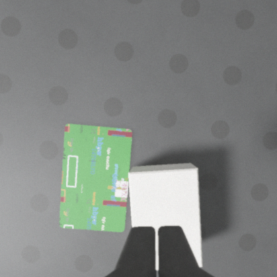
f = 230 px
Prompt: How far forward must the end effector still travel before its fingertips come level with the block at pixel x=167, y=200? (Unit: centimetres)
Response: 7.0

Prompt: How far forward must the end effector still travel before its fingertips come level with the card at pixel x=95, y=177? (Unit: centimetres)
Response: 10.4

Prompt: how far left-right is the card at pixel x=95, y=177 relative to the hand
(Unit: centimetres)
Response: left by 5.0

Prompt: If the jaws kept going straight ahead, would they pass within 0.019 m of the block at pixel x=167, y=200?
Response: yes

